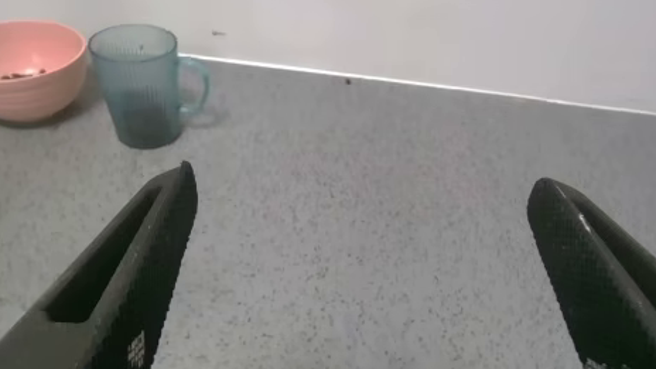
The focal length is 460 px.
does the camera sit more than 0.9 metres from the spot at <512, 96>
no
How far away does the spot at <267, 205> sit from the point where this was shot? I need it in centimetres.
46.1 centimetres
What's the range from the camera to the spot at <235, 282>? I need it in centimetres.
38.7 centimetres
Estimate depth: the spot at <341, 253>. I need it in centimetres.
42.3 centimetres
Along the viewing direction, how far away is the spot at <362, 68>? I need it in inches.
26.7 inches
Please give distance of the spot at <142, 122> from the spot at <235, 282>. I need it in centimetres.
21.4 centimetres
